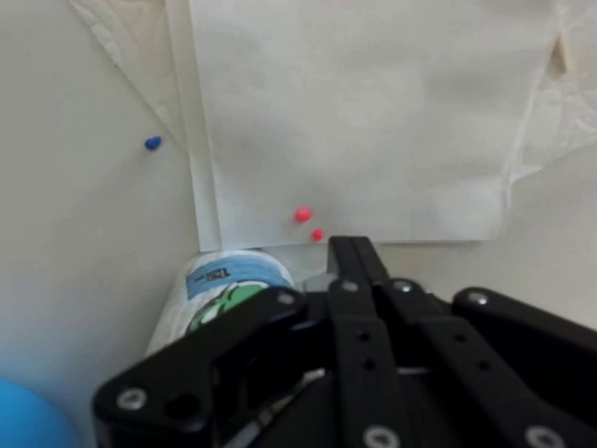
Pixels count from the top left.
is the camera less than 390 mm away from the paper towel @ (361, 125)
yep

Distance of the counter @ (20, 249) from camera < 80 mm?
nope

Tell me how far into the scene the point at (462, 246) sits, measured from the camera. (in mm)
224 mm

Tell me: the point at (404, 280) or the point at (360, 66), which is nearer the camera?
the point at (404, 280)

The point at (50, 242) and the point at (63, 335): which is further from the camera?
the point at (63, 335)

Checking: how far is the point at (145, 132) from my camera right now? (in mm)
174 mm

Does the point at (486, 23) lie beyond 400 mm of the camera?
nope

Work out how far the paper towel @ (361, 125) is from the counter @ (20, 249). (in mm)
159 mm

